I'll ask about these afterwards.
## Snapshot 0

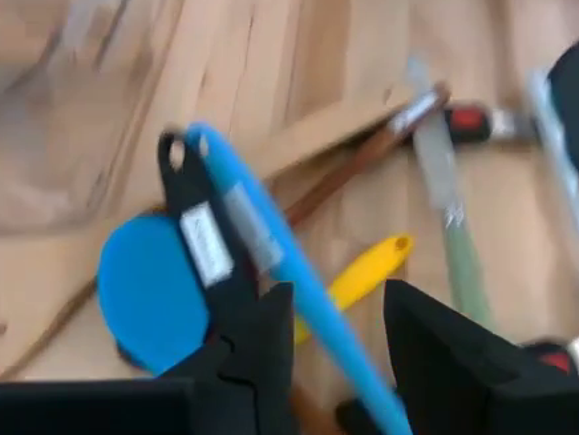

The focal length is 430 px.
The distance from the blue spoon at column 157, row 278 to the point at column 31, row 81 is 145 millimeters.
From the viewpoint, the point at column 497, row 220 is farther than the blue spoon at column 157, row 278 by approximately 76 millimeters.
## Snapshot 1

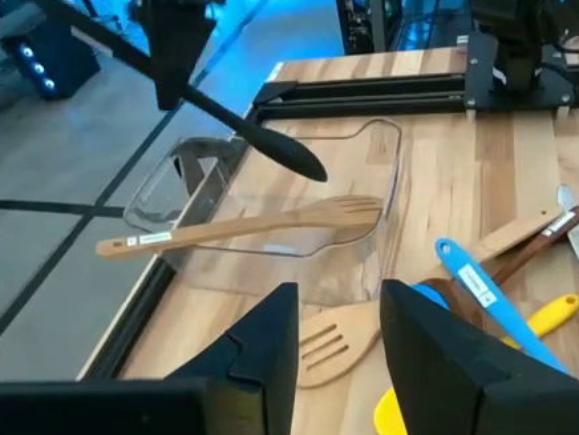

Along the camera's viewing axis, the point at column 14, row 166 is 2677 millimeters out.
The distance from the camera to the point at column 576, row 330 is 335 millimeters.
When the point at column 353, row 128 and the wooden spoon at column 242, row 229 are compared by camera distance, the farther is the point at column 353, row 128.
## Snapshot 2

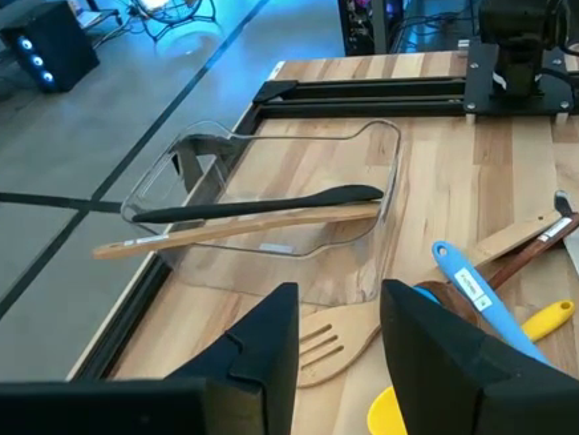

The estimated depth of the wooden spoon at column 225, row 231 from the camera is 409 millimeters.
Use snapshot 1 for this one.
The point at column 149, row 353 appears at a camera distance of 430 millimeters.
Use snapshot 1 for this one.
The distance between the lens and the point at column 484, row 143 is 521 millimeters.
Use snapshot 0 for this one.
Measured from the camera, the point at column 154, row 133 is 242 millimeters away.
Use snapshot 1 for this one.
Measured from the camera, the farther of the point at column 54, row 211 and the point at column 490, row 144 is the point at column 54, row 211.
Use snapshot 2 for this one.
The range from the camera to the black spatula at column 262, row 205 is 445 millimeters.
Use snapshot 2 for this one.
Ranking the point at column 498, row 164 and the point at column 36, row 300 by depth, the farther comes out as the point at column 36, row 300.
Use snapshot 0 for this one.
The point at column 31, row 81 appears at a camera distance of 241 millimeters.
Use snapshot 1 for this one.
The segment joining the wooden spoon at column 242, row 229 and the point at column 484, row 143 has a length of 320 millimeters.
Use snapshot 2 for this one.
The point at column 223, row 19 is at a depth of 3503 millimeters.
